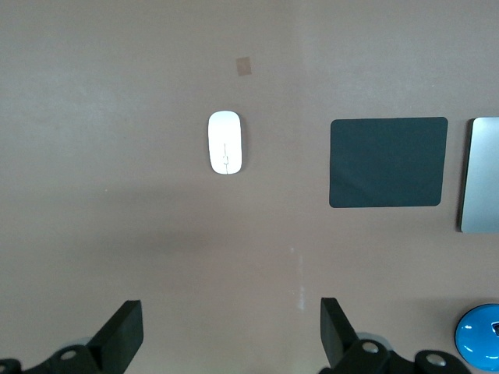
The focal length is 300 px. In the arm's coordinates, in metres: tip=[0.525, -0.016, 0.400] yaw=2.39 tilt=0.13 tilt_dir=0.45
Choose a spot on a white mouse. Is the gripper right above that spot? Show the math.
White mouse: pixel (224, 124)
Where the gripper would land: (256, 178)
Gap right in the image: about -0.055 m
Gap up in the image: about 0.099 m
Image right, in the arm's axes = (cos(yaw), sin(yaw)) = (cos(2.39), sin(2.39)) = (-0.731, 0.683)
Image up, in the arm's axes = (-sin(yaw), cos(yaw)) = (-0.683, -0.731)
Move = gap right * image right + gap up * image up = -0.055 * (-0.731, 0.683) + 0.099 * (-0.683, -0.731) = (-0.027, -0.110) m
Target = tip + move = (0.525, -0.016) + (-0.027, -0.110) = (0.498, -0.126) m
Distance to move = sqrt((-0.027)^2 + (-0.110)^2) = 0.113 m
Lined up (within 0.02 m)? 0.113 >= 0.02, so no
